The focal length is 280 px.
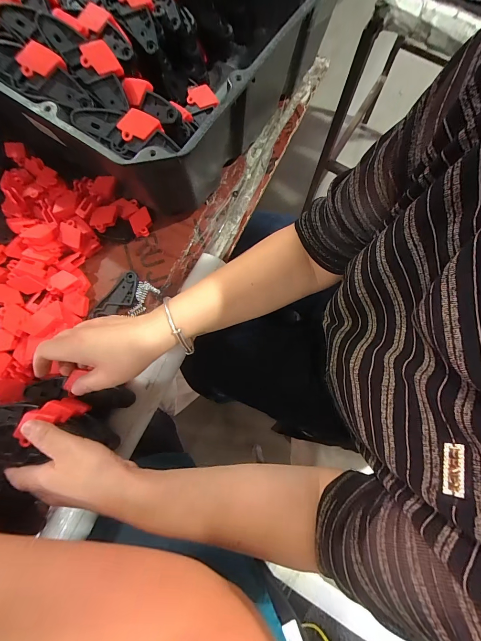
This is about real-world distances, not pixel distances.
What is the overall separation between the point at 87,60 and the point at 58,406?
38.1 centimetres

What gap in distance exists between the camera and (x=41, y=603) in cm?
17.9

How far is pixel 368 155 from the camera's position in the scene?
0.804 ft

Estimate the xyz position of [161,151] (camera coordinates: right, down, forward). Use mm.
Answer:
(-76, -163, 276)

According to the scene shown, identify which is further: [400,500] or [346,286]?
[346,286]

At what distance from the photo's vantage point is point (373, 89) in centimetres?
108.1

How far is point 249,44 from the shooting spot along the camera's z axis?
0.51m

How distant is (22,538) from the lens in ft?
0.72

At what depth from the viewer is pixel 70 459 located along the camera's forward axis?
0.826 feet

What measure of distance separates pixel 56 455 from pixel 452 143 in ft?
1.25

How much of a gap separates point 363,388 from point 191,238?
310 mm

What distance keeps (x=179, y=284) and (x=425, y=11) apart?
2.163ft

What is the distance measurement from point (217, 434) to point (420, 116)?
1.03m

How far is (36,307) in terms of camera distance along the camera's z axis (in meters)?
0.36

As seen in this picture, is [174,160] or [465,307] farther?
[174,160]

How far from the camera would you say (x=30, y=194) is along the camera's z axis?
15.56 inches

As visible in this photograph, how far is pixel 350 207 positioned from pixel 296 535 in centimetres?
29.6

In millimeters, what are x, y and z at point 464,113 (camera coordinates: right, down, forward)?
(130, -120, 165)

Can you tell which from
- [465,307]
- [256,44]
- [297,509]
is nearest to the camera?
[465,307]

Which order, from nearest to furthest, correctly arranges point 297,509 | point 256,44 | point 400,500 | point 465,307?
point 465,307 → point 400,500 → point 297,509 → point 256,44

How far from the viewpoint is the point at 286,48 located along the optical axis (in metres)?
0.34

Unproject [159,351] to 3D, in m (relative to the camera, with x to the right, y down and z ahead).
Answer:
(-0.081, 0.031, 0.287)

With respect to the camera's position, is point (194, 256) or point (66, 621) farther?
point (194, 256)
